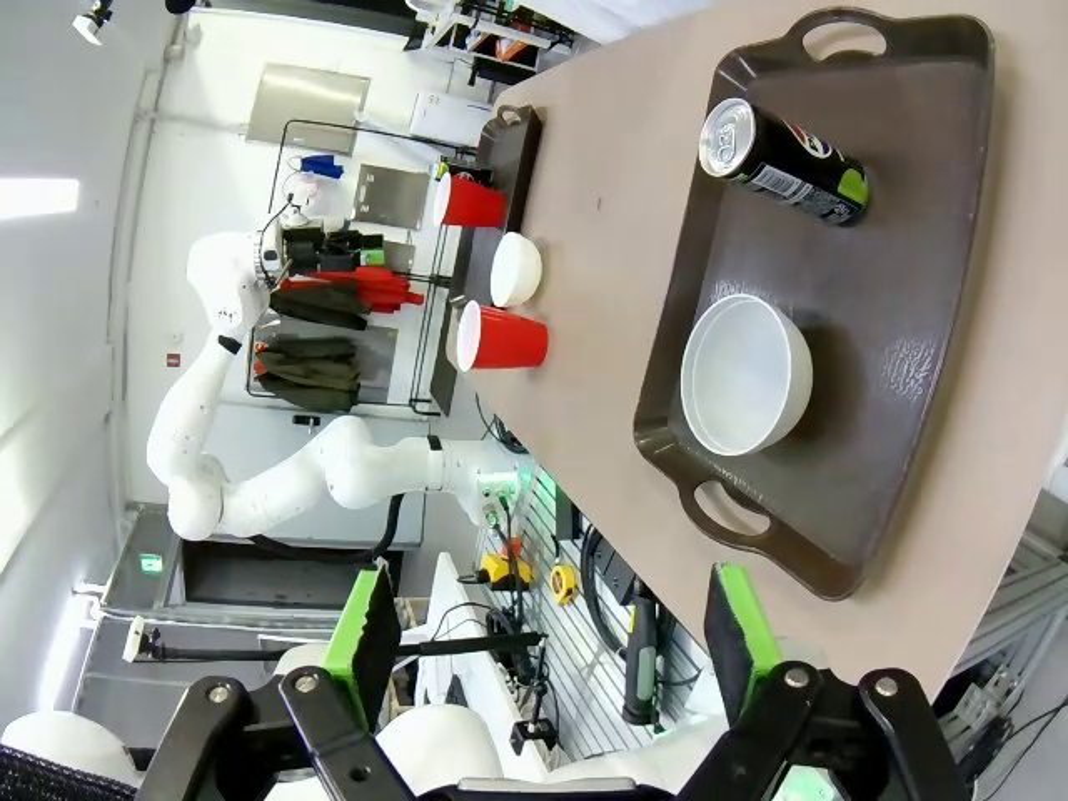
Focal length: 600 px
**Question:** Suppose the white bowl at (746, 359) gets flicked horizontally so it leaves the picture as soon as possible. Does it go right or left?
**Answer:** Right

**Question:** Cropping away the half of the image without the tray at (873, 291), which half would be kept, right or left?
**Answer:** Right

